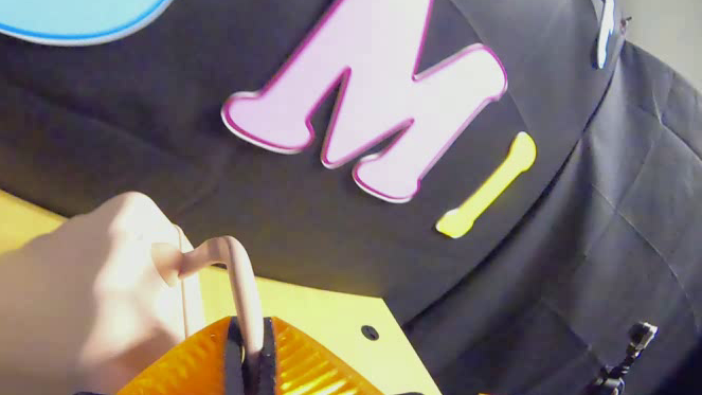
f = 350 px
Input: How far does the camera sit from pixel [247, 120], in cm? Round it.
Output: 37 cm
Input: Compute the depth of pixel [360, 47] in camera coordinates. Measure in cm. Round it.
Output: 36 cm
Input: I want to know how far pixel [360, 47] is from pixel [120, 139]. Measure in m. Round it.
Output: 0.31 m
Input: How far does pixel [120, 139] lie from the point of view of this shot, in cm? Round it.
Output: 32 cm
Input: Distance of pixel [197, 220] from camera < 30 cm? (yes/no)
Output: no
